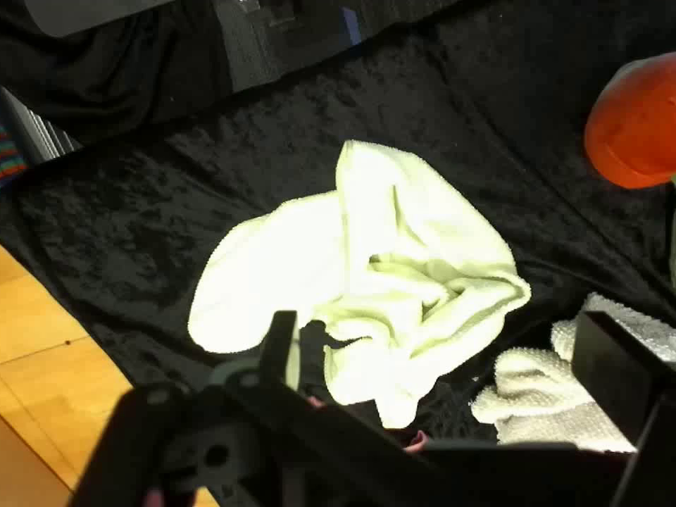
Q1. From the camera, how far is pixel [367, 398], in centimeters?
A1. 37.2cm

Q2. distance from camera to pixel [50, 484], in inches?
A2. 23.4in

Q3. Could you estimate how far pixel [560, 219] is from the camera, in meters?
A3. 0.384m

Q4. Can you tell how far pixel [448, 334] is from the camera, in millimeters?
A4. 374mm

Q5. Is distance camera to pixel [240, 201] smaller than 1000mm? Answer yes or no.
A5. yes

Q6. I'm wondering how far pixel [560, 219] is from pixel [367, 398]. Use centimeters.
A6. 19.5cm

